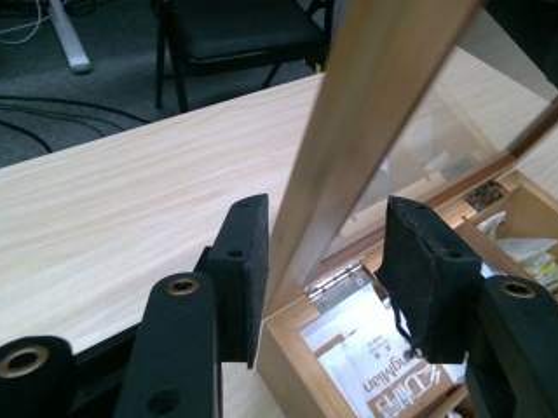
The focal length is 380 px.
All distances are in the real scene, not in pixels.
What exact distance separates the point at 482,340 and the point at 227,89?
1490 mm

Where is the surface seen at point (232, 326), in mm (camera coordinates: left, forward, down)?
(9, 77, 24)

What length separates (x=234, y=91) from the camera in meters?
1.455

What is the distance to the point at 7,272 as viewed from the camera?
271 millimetres

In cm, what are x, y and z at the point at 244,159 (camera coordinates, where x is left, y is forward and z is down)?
(3.2, 36.5, -4.8)

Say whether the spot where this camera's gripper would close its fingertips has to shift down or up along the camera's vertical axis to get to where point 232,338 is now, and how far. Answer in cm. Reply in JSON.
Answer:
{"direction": "down", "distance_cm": 1.9}

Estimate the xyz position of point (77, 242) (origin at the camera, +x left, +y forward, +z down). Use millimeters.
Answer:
(151, 291, 26)

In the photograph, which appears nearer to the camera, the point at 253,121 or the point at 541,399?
the point at 541,399

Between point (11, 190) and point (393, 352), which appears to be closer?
point (393, 352)

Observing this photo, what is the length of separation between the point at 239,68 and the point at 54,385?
3.195 feet

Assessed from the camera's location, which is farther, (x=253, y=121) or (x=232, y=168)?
(x=253, y=121)

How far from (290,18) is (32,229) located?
0.909 meters

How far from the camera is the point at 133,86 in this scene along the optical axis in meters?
1.432

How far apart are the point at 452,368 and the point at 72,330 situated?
230 mm

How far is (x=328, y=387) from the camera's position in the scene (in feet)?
0.556

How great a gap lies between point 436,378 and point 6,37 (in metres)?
1.949

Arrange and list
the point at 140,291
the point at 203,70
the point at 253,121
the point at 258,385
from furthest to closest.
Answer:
1. the point at 203,70
2. the point at 253,121
3. the point at 140,291
4. the point at 258,385

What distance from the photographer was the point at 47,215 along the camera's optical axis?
305 millimetres

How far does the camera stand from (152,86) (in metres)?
1.444

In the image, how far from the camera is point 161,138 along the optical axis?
37.2 centimetres

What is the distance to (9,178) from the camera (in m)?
0.325

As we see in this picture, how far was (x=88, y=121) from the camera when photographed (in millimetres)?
1294

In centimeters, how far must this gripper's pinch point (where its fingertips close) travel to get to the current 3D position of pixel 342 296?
9.9

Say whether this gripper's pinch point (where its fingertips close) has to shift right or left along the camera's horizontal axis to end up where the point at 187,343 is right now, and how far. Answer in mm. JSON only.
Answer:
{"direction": "left", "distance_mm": 28}

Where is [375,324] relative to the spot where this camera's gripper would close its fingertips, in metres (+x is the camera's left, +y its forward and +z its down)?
(-0.036, 0.084, 0.053)

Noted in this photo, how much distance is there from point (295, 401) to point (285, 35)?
0.928 m

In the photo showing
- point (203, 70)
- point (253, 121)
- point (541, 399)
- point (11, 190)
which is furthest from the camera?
point (203, 70)
